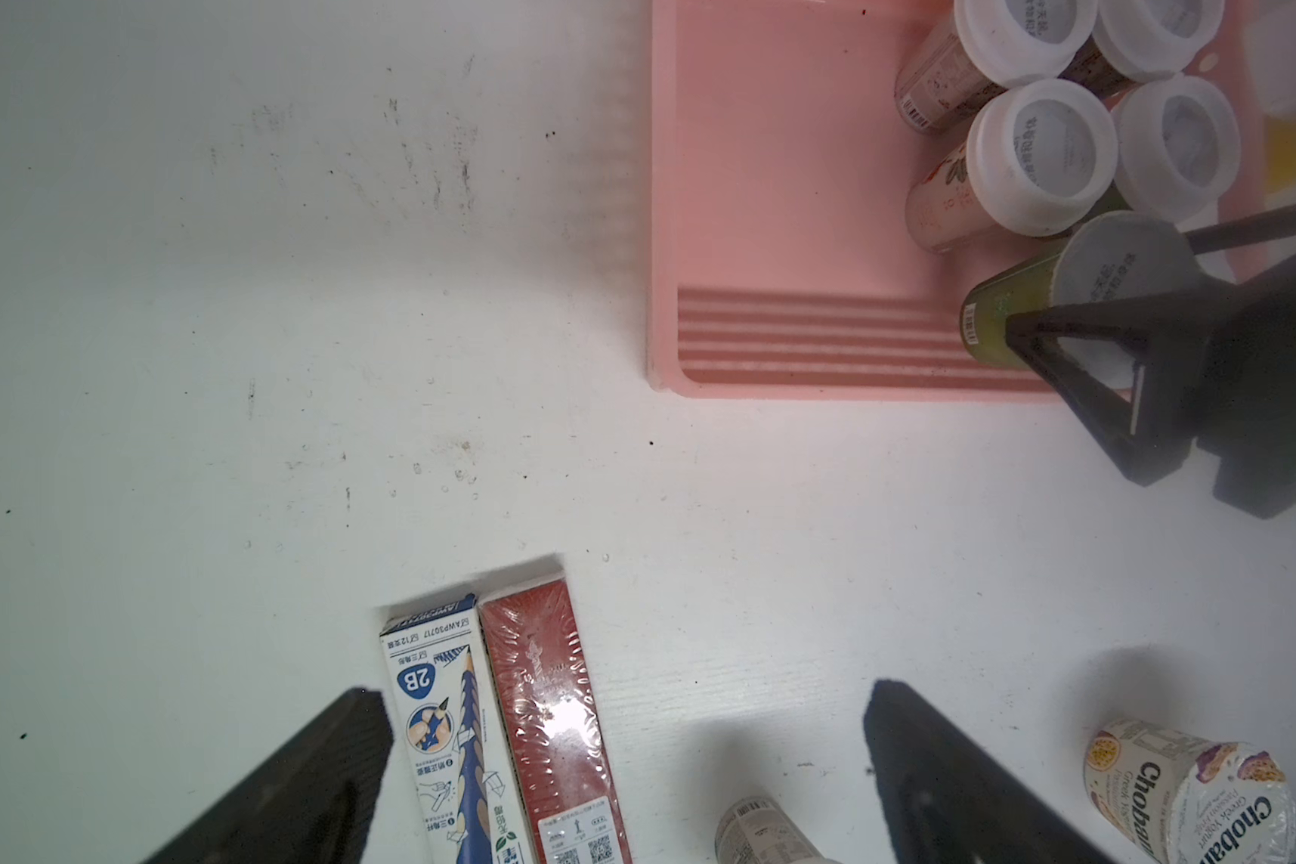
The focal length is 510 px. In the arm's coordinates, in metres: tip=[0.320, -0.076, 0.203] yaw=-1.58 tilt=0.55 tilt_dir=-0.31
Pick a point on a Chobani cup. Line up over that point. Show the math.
Chobani cup: pixel (1195, 797)
Where the gripper would land: (569, 535)
Gap right in the image ~ 0.351 m
Gap up in the image ~ -0.140 m
Image right, in the arm's axes = (cos(yaw), sin(yaw)) = (cos(-1.58), sin(-1.58)) = (-0.009, -1.000)
Image up, in the arm's axes = (-sin(yaw), cos(yaw)) = (1.000, -0.009)
Move = gap right * image right + gap up * image up = 0.351 * (-0.009, -1.000) + (-0.140) * (1.000, -0.009) = (-0.143, -0.350) m
Target = tip + move = (0.320, -0.076) + (-0.143, -0.350) = (0.177, -0.426) m
Distance to move = sqrt((-0.143)**2 + (-0.350)**2) = 0.378 m
Lined up before moving (within 0.02 m)? 0.378 >= 0.02, so no
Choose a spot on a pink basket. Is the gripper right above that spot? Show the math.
Pink basket: pixel (802, 302)
Where the gripper would land: (569, 535)
Gap right in the image ~ 0.142 m
Gap up in the image ~ 0.130 m
Image right, in the arm's axes = (cos(yaw), sin(yaw)) = (cos(-1.58), sin(-1.58)) = (-0.009, -1.000)
Image up, in the arm's axes = (-sin(yaw), cos(yaw)) = (1.000, -0.009)
Move = gap right * image right + gap up * image up = 0.142 * (-0.009, -1.000) + 0.130 * (1.000, -0.009) = (0.129, -0.143) m
Target = tip + move = (0.320, -0.076) + (0.129, -0.143) = (0.449, -0.219) m
Distance to move = sqrt(0.129**2 + (-0.143)**2) = 0.193 m
Lined up (within 0.02 m)? 0.193 >= 0.02, so no
